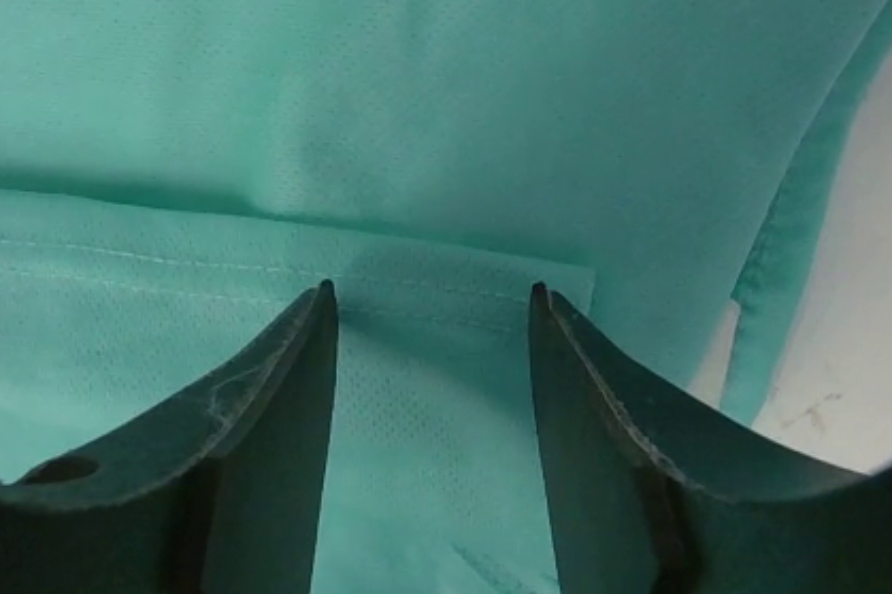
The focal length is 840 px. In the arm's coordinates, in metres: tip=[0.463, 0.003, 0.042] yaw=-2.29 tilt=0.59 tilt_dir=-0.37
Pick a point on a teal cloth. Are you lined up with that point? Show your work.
Teal cloth: pixel (437, 56)
Spot straight below the gripper: (449, 277)
Offset right in the picture ~ -0.003 m
Offset up in the picture ~ 0.043 m
Picture right, in the arm's axes = (cos(yaw), sin(yaw)) = (cos(-2.29), sin(-2.29)) = (-0.659, -0.752)
Picture up, in the arm's axes = (-sin(yaw), cos(yaw)) = (0.752, -0.659)
Move = offset right * picture right + offset up * picture up = -0.003 * (-0.659, -0.752) + 0.043 * (0.752, -0.659) = (0.034, -0.026) m
Target = tip + move = (0.463, 0.003) + (0.034, -0.026) = (0.497, -0.023) m
Distance to move = sqrt(0.034**2 + (-0.026)**2) = 0.043 m
Lined up (within 0.02 m)? 0.043 >= 0.02, so no
